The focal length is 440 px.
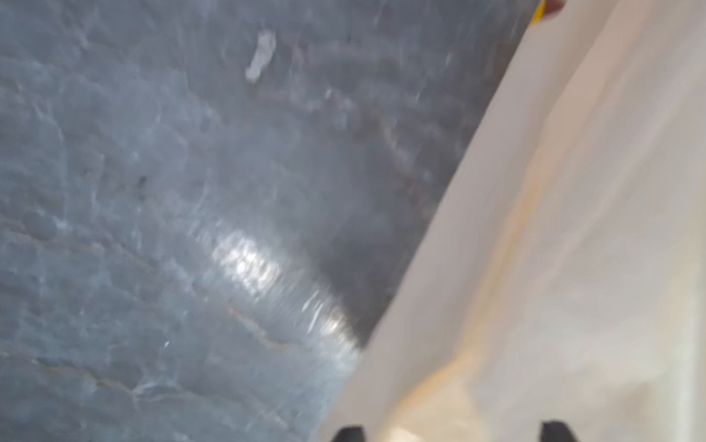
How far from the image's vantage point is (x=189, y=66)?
16.5 cm

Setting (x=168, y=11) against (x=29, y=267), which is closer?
(x=168, y=11)

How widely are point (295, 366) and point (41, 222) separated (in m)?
0.103

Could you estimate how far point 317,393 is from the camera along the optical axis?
0.189 metres

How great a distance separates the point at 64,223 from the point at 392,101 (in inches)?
4.90

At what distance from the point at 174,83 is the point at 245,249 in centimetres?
5.9

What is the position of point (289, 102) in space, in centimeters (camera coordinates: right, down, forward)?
(-2.0, -4.0, 16.4)

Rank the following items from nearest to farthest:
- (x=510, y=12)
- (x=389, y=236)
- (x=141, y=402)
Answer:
(x=510, y=12) < (x=389, y=236) < (x=141, y=402)

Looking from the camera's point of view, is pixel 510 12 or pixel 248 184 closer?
pixel 510 12

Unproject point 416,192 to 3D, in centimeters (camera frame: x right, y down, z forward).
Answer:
(2.5, -1.0, 16.5)

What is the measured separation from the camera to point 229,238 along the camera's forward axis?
0.582 ft

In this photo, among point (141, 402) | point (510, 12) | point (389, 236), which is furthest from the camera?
point (141, 402)

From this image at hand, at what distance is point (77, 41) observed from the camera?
16.8cm

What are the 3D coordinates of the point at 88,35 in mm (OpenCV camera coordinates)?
(-85, -58, 167)

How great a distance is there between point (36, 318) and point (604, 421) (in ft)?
0.747

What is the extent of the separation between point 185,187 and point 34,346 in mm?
83

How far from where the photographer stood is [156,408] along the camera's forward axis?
0.198 metres

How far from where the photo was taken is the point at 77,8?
0.542ft

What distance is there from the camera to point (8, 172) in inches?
7.15

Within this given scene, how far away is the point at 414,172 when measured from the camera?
0.536 ft

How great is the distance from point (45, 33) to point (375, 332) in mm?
148

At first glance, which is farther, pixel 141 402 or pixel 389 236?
pixel 141 402

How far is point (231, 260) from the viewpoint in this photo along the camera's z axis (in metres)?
0.179
